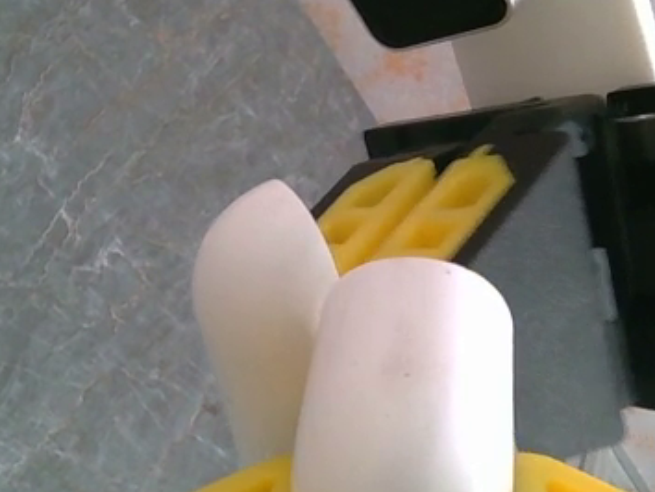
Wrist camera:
- Estimate how far from the lens the rounded white shell at pixel (402, 411) is. In cm, please. Number only.
= 6.1
- How far is the spot at (291, 61) from me, looking through this camera? In cm, please. Number only.
= 62.0
- Where along the depth axis is the spot at (293, 276), counting from the camera? In cm, please. Number only.
= 8.3
- How much distance separates the camera from the spot at (328, 13)? In cm, please. Number only.
= 73.3
- What distance is the spot at (380, 374) from the camera at? In cm, please. Number only.
= 6.4
- From the camera's point of view, is the spot at (469, 298) or the spot at (274, 45) farther away?
= spot at (274, 45)
- How far does the spot at (465, 167) lie from the point of view of this shot? In cm, please. Number only.
= 13.4
